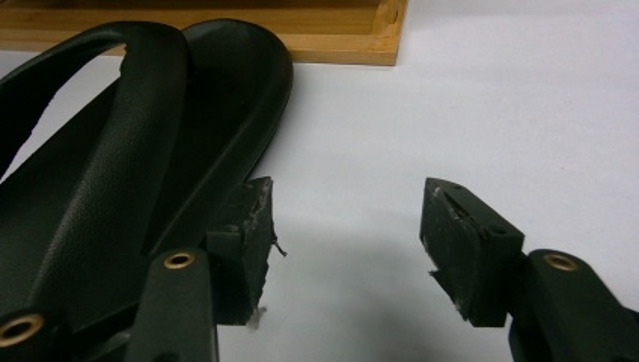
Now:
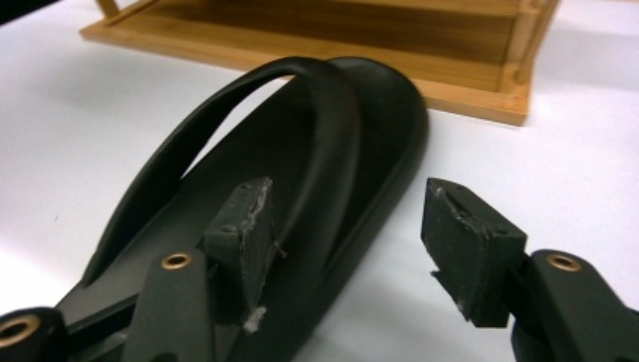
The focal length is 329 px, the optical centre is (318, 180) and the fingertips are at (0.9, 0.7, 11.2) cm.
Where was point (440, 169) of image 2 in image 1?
[309, 122]
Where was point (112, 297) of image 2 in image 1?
out of view
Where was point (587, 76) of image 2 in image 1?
[458, 6]
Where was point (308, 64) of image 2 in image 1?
[128, 27]
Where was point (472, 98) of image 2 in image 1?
[342, 44]
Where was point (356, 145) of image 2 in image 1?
[180, 111]
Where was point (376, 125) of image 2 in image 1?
[236, 88]
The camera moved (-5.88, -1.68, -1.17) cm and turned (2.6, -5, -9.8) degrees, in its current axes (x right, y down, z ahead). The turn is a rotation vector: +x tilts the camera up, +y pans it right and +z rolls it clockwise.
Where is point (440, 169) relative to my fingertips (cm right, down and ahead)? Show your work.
Match in image 1: (309, 122)
Lens distortion: small
Without the rotation = (309, 122) rotated by (-2.6, 5, 9.8) degrees = (346, 139)
Shift in x = 346 - 440 = -94 px
Pixels from centre = 346 - 318 = 28 px
Depth = (focal length * move right - pixels from centre * move ahead) / shift = (329 * (-5.88) - 28 * (-1.17)) / (-94) = (-1934.52 - (-32.76)) / (-94) = -1901.76 / (-94) = 20.2 cm
Right of the camera = (x - centre x) * depth / focal length = (440 - 318) * 20.2 / 329 = 7.5 cm
Down from the camera = (y - centre y) * depth / focal length = (169 - 180) * 20.2 / 329 = -0.7 cm
Offset = (right, down, depth) - fingertips = (7.5, -0.7, 20.2) - (0.9, 0.7, 11.2) = (6.6, -1.4, 9.0) cm
Would the fingertips close on that exact spot? no
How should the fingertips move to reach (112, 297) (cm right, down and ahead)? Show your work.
Match in image 1: out of view, so can't triangulate
Depth by eye ~ 15.2 cm
Right of the camera ~ -9.7 cm
Down from the camera ~ 5.5 cm
Offset = (right, down, depth) - fingertips = (-9.7, 5.5, 15.2) - (0.9, 0.7, 11.2) = (-10.6, 4.8, 4.0) cm
Would the fingertips close on that exact spot? no
